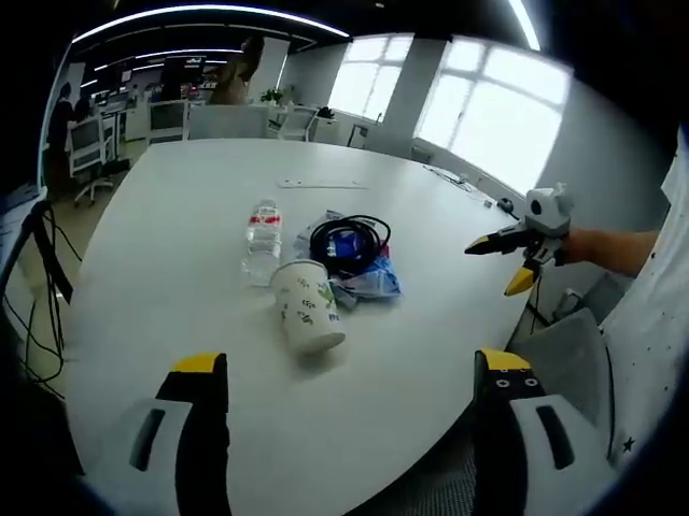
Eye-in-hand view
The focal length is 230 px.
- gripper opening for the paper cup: 0.054 m
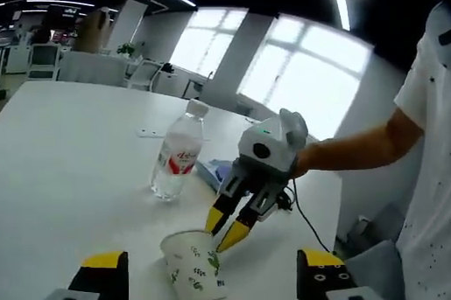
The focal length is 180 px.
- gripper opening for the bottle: 0.057 m
